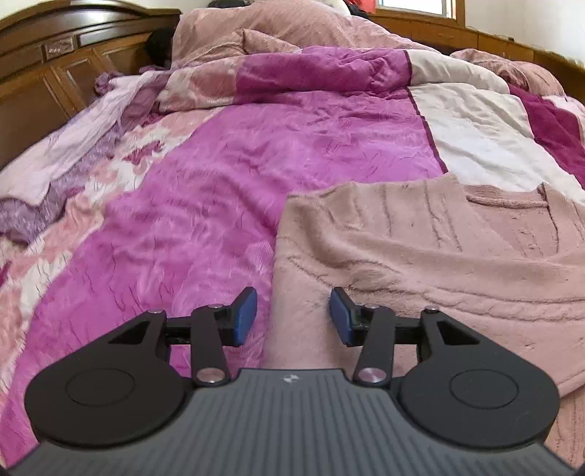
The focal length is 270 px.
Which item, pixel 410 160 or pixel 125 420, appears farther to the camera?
pixel 410 160

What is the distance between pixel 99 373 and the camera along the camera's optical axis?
0.165 ft

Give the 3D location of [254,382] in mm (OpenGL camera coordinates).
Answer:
(-9, -36, -58)

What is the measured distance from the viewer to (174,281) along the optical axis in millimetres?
202

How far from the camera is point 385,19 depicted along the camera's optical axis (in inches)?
62.96

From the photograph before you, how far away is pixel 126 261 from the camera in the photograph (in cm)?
22.4

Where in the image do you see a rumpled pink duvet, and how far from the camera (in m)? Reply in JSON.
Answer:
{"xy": [292, 33], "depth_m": 0.796}

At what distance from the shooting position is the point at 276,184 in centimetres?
29.1

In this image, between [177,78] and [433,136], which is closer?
[433,136]

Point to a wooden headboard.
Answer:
[48,62]

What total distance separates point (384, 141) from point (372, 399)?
0.38 metres

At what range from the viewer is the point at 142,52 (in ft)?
3.46

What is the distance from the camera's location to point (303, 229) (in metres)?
0.22

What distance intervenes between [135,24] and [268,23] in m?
0.92

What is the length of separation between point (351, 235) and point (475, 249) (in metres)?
0.11

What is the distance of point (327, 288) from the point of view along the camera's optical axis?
0.17 meters

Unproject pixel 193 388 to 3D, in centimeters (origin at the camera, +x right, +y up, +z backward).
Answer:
(-2.4, -3.9, -5.6)

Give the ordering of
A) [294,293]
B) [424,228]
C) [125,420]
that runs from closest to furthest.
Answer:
[125,420], [294,293], [424,228]

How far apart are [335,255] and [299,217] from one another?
54mm

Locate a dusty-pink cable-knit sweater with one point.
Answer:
(431, 256)
